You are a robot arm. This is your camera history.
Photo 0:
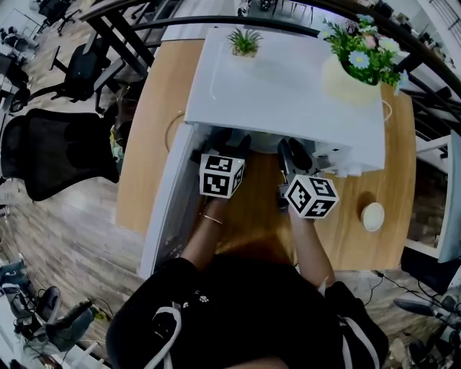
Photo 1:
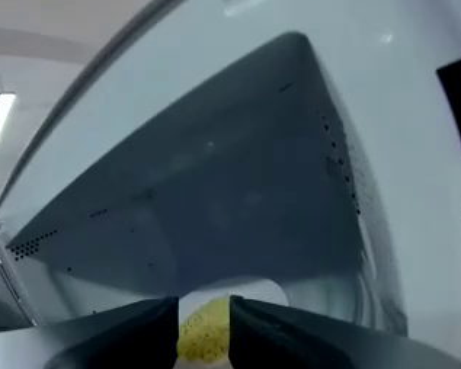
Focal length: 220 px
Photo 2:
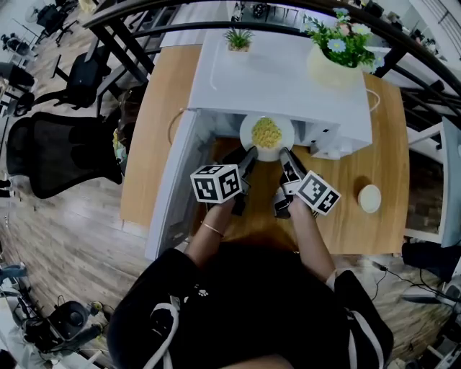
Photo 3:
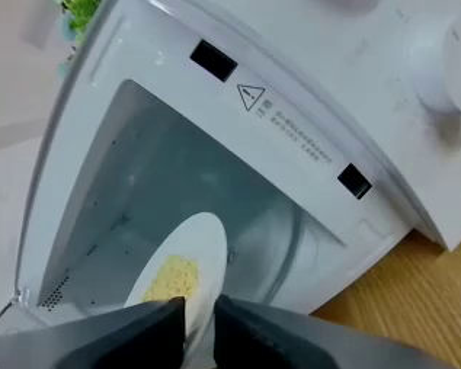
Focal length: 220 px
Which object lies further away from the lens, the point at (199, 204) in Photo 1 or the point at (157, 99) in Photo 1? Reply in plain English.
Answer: It would be the point at (199, 204) in Photo 1.
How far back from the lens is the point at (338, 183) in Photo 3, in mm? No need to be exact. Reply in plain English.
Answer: 124 mm or so.
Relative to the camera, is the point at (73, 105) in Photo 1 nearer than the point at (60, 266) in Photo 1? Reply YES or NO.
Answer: YES.
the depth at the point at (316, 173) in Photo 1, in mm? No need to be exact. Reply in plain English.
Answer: About 301 mm from the camera.
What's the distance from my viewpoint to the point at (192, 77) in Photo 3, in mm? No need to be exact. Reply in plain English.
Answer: About 104 mm.
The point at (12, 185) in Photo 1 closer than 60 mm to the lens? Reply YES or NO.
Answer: NO.
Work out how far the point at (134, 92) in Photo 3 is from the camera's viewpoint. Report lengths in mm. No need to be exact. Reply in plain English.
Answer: 119 mm, roughly.
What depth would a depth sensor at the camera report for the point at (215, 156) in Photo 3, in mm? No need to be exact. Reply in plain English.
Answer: Roughly 383 mm from the viewpoint.
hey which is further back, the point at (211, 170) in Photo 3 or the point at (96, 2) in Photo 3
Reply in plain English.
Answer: I think the point at (211, 170) in Photo 3.
